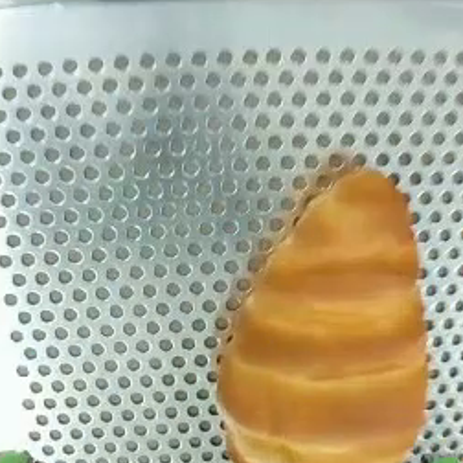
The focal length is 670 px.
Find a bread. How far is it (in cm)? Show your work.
Location: (322, 366)
Edges: (220, 367), (425, 359)
Size in the image = sqrt((425 - 220)^2 + (367 - 359)^2) = 205 px
Actual size ≈ 6.6 cm
Distance = focal length * actual size / size in the image = 670 * 6.6 / 205 = 21.6 cm
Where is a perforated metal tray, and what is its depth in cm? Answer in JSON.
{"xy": [109, 142], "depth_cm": 20.8}
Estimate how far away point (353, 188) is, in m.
0.200
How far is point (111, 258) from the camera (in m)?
0.221
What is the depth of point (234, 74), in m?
0.207
